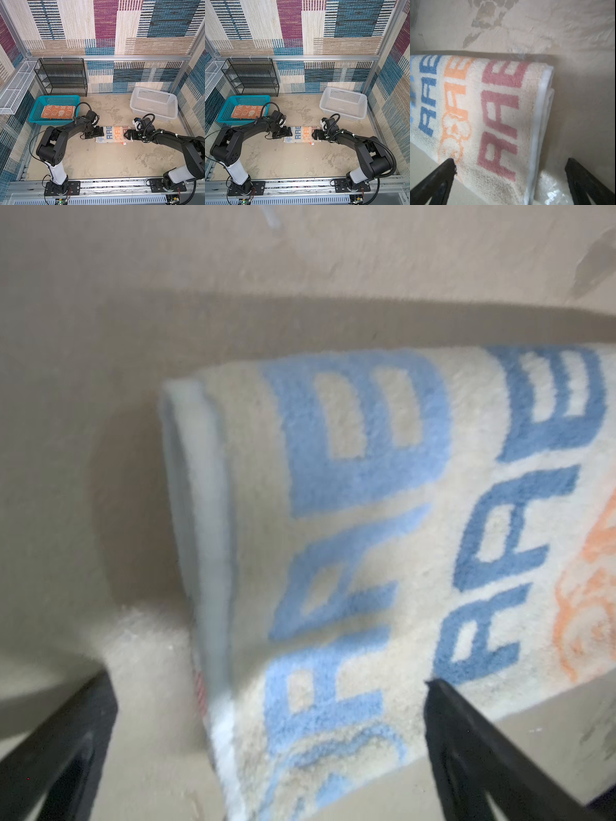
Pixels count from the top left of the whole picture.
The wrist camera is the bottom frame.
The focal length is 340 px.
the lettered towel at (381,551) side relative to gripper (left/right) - Right
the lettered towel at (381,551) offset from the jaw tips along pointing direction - 0.015 m
